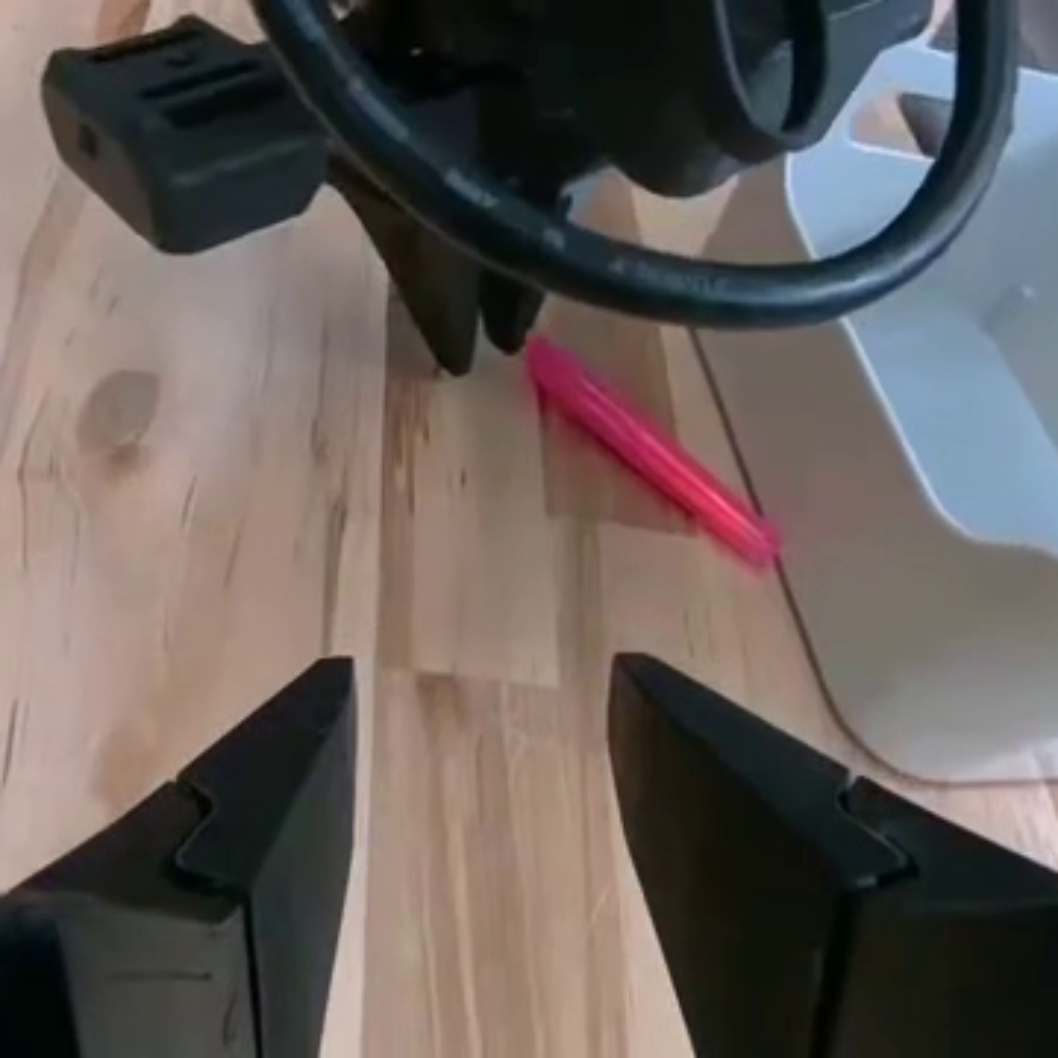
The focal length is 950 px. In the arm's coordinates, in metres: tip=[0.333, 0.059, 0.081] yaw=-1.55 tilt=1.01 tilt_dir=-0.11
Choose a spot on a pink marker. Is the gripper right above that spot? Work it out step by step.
Pink marker: at (565, 380)
Spot straight below the gripper: (363, 907)
Gap right in the image ~ 0.052 m
Gap up in the image ~ 0.142 m
Image right, in the arm's axes = (cos(yaw), sin(yaw)) = (cos(-1.55), sin(-1.55)) = (0.021, -1.000)
Image up, in the arm's axes = (-sin(yaw), cos(yaw)) = (1.000, 0.021)
Move = gap right * image right + gap up * image up = 0.052 * (0.021, -1.000) + 0.142 * (1.000, 0.021) = (0.143, -0.049) m
New position = tip + move = (0.333, 0.059) + (0.143, -0.049) = (0.476, 0.010) m
Length of the move = sqrt(0.143**2 + (-0.049)**2) = 0.151 m
Lined up (within 0.02 m)? 0.151 >= 0.02, so no
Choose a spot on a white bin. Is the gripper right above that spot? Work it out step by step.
White bin: at (1035, 439)
Spot straight below the gripper: (363, 907)
Gap right in the image ~ 0.222 m
Gap up in the image ~ 0.161 m
Image right, in the arm's axes = (cos(yaw), sin(yaw)) = (cos(-1.55), sin(-1.55)) = (0.021, -1.000)
Image up, in the arm's axes = (-sin(yaw), cos(yaw)) = (1.000, 0.021)
Move = gap right * image right + gap up * image up = 0.222 * (0.021, -1.000) + 0.161 * (1.000, 0.021) = (0.166, -0.219) m
New position = tip + move = (0.333, 0.059) + (0.166, -0.219) = (0.499, -0.160) m
Length of the move = sqrt(0.166**2 + (-0.219)**2) = 0.275 m
Lined up (within 0.02 m)? 0.275 >= 0.02, so no
